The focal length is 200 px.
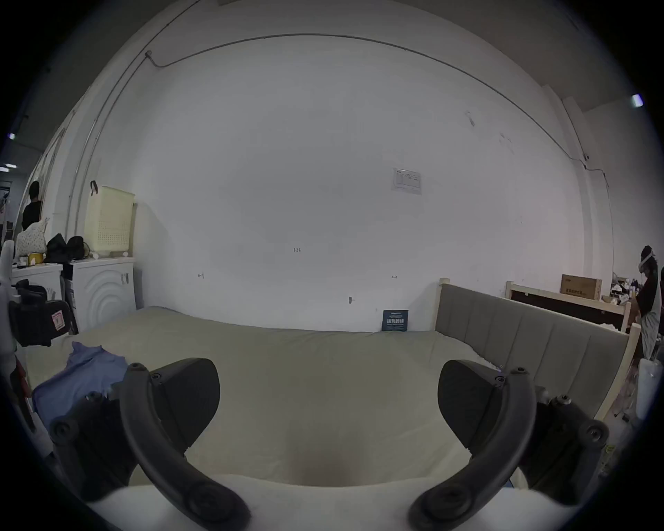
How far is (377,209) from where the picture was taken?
1165 mm

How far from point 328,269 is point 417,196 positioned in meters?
0.760

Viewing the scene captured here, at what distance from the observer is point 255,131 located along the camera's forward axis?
106.3 cm

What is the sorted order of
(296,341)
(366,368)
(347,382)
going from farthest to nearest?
1. (296,341)
2. (366,368)
3. (347,382)

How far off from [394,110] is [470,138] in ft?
2.451

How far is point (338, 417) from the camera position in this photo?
44.3 cm

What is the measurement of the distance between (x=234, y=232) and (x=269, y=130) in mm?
723

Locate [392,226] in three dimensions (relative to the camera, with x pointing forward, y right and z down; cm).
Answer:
(117.9, 37.6, -24.5)

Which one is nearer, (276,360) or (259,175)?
(276,360)

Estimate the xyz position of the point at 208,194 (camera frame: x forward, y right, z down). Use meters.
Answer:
(1.070, -0.814, -0.472)

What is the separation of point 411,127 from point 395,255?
985mm

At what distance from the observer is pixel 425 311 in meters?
1.230

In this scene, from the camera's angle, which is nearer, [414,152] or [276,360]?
[276,360]

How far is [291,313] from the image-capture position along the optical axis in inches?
45.49

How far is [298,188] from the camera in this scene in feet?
3.669

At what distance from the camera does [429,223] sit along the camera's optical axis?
119.9 cm

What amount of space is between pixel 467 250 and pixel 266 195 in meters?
1.448

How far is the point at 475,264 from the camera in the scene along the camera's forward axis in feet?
4.105

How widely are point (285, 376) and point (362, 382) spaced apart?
0.276 meters

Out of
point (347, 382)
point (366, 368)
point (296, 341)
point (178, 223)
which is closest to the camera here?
point (347, 382)

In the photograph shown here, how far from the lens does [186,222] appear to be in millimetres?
1071

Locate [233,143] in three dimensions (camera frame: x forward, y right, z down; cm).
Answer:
(105.7, -66.4, -82.9)

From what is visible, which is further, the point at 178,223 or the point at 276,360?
the point at 178,223
